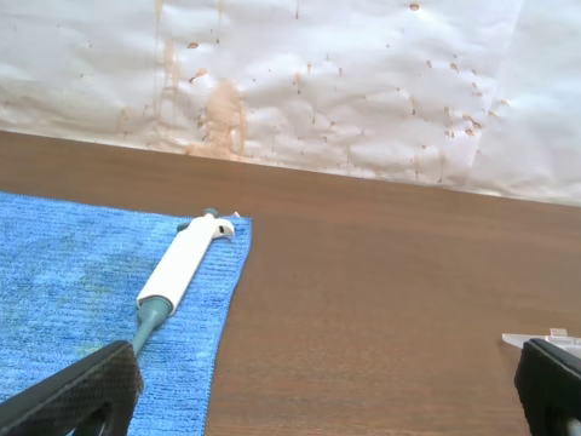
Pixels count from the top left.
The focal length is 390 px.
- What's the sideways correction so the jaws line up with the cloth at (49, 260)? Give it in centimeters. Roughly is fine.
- Left by 26 centimeters
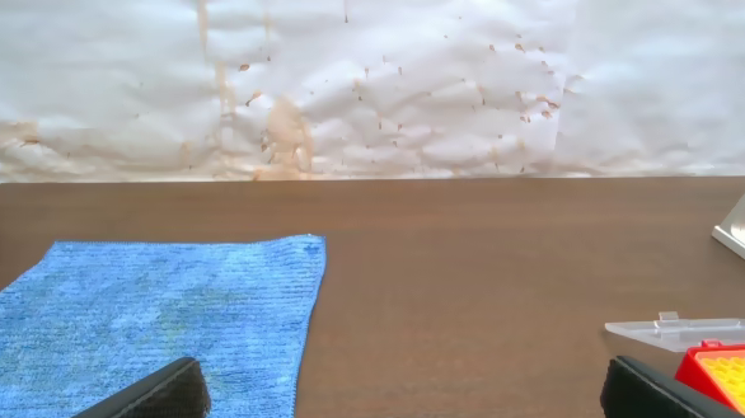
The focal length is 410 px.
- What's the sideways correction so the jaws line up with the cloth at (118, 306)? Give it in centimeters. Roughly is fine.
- Left by 26 centimeters
